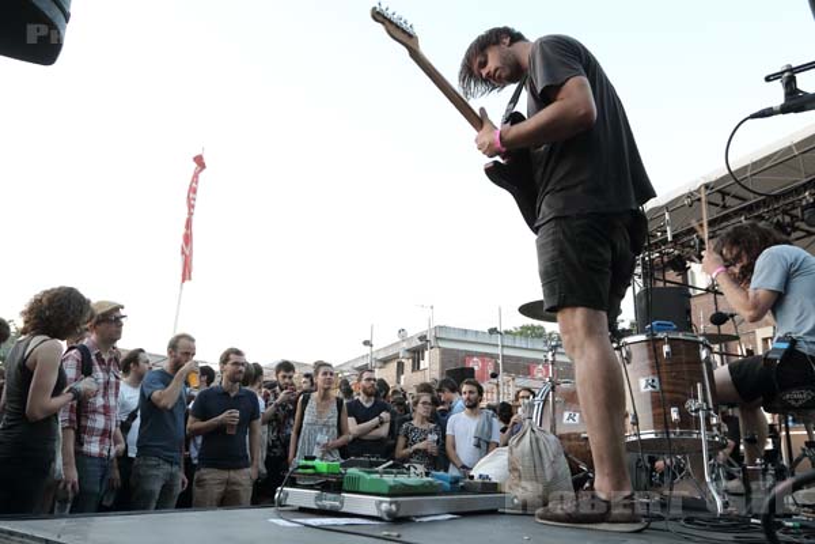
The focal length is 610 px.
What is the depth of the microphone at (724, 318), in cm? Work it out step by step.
Edge pixels: (712, 324), (734, 313)
True size across the line of sight ~ 22.6 cm
Size in pixels = sqrt((734 - 712)**2 + (324 - 313)**2) = 25 px
Distance = focal length * true size / size in pixels = 610 * 22.6 / 25 = 551.4 cm
